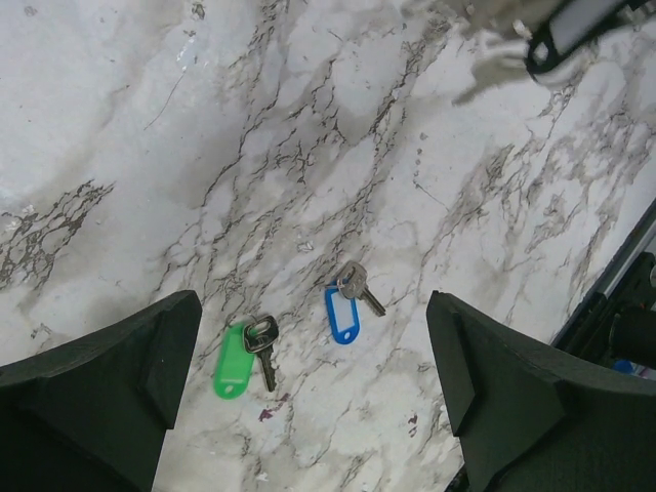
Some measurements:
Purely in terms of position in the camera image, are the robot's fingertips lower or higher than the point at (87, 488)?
higher
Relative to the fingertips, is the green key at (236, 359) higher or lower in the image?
lower
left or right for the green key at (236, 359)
left
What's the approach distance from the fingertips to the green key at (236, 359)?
approx. 27 mm
